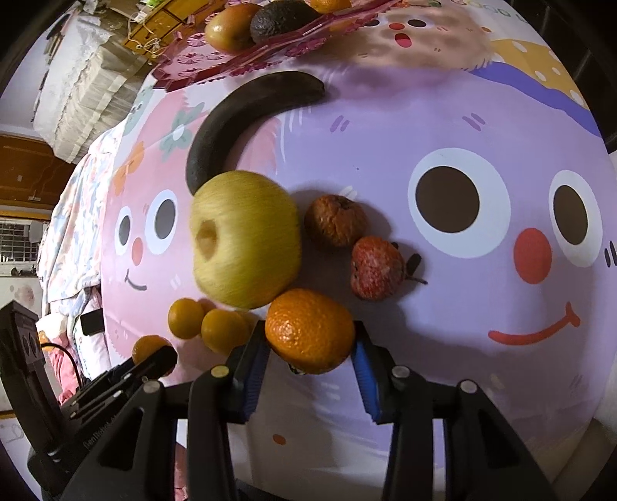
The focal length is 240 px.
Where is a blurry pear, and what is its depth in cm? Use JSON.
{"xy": [245, 240], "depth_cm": 9.5}
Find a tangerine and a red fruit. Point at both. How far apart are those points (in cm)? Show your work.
Tangerine: at (309, 330), depth ≈ 9.8 cm
Red fruit: at (376, 268), depth ≈ 10.5 cm
Gap across the image ≈ 4.0 cm
Depth gap = 10.5 − 9.8 = 0.7 cm
Distance = √(gap across the image² + depth gap²) = √(4.0² + 0.7²) = 4.1 cm
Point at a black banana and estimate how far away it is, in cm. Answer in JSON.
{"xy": [247, 116], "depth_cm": 15.0}
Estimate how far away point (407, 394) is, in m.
0.064
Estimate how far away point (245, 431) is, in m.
0.167
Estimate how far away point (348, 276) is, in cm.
13.6
